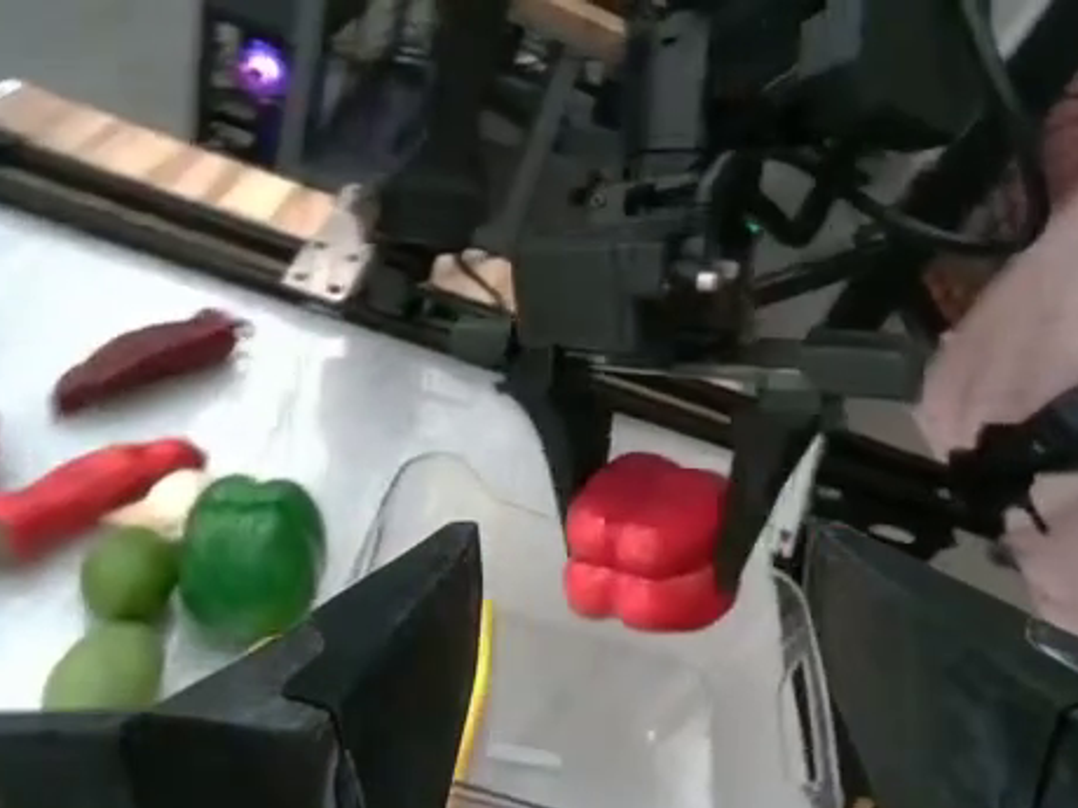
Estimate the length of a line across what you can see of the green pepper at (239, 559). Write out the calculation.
Real size ≈ 6.8 cm
Edges: (181, 559), (322, 559)
Size in the image = 322 - 181 = 141 px
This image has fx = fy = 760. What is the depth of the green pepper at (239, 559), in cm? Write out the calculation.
Depth = focal length × real size / size in the image = 760 × 6.8 / 141 = 36.7 cm
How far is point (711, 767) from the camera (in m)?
0.47
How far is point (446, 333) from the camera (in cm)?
66.0
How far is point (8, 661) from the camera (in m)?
0.37
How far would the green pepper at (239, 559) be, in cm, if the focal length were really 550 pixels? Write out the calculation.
Depth = focal length × real size / size in the image = 550 × 6.8 / 141 = 26.5 cm
